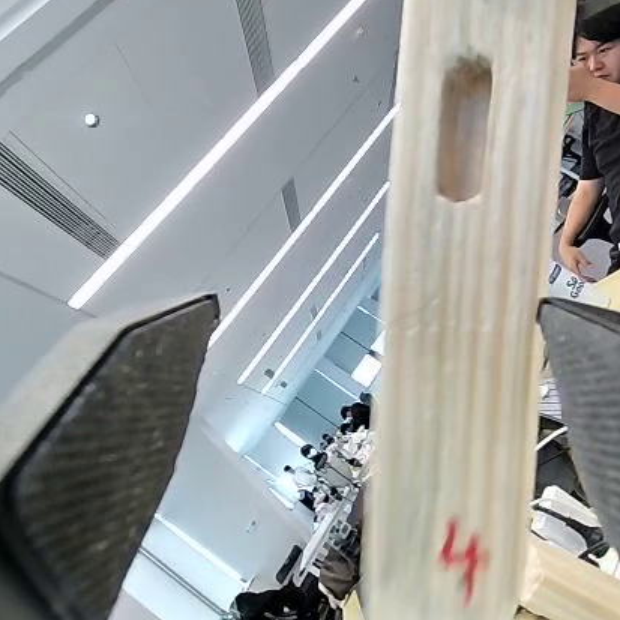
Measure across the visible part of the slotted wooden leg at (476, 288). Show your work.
True size ~ 3.5 cm
Edge pixels: (383, 280), (537, 294)
Size in pixels = sqrt((537 - 383)**2 + (294 - 280)**2) = 155 px
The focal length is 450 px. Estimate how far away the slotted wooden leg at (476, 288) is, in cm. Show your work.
Distance = focal length * true size / size in pixels = 450 * 3.5 / 155 = 10.2 cm
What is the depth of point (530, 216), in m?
0.105
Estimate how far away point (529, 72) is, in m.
0.114
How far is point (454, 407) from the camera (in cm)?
10.0
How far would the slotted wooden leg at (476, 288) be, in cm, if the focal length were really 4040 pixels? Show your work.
Distance = focal length * true size / size in pixels = 4040 * 3.5 / 155 = 91.2 cm
